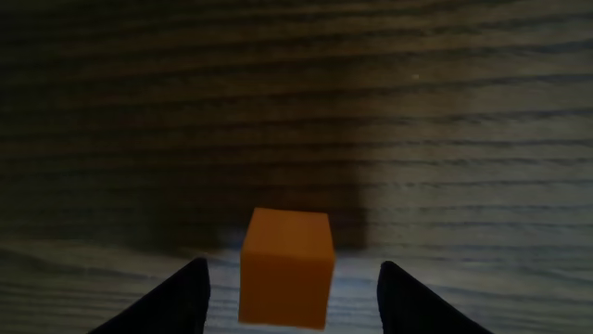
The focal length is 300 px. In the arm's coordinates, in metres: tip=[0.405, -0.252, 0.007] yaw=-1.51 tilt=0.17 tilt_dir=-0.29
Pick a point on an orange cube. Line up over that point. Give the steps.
Orange cube: pixel (287, 251)
Going straight down, the gripper lands at: (290, 279)
Gap right in the image ≈ 0.000 m
Gap up in the image ≈ 0.017 m
Image right, in the arm's axes = (cos(yaw), sin(yaw)) = (cos(-1.51), sin(-1.51)) = (0.061, -0.998)
Image up, in the arm's axes = (-sin(yaw), cos(yaw)) = (0.998, 0.061)
Move = gap right × image right + gap up × image up = 0.000 × (0.061, -0.998) + 0.017 × (0.998, 0.061) = (0.017, 0.001) m
New position = tip + move = (0.405, -0.252) + (0.017, 0.001) = (0.422, -0.251) m
Length of the move = √(0.017² + 0.001²) = 0.017 m
Lined up before the move (within 0.02 m)? 0.017 < 0.02, so yes
